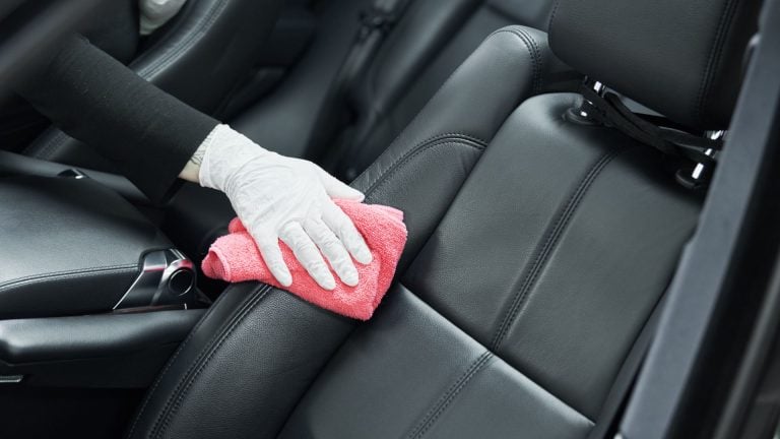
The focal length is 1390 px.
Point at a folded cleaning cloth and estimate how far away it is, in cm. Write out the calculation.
Position in the image: (338, 300)
Opposite edges: (202, 265), (399, 257)
Apparent size = √((399 − 202)² + (265 − 257)²) = 197 px
True size ≈ 20.4 cm
Distance = focal length × true size / apparent size = 1390 × 20.4 / 197 = 143.9 cm
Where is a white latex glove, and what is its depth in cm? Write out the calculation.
Position in the image: (285, 206)
Opposite edges: (208, 137), (356, 269)
Apparent size = √((356 − 208)² + (269 − 137)²) = 198 px
True size ≈ 21.3 cm
Distance = focal length × true size / apparent size = 1390 × 21.3 / 198 = 149.5 cm
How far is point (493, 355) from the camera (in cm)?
140.0
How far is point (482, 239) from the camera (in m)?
1.44
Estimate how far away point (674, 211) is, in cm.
135.9
